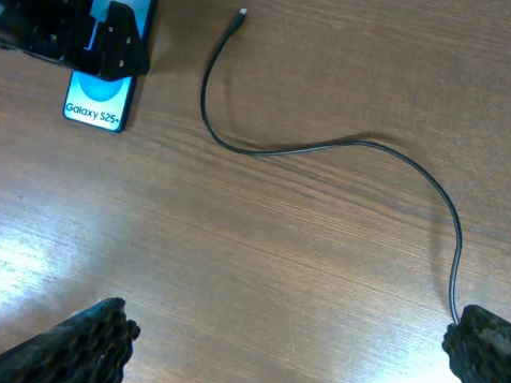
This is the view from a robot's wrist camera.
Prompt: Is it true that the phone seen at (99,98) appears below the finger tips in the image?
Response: No

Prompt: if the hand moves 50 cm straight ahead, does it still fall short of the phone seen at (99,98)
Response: No

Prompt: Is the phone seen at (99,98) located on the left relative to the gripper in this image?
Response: Yes

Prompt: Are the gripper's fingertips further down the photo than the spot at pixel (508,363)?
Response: No

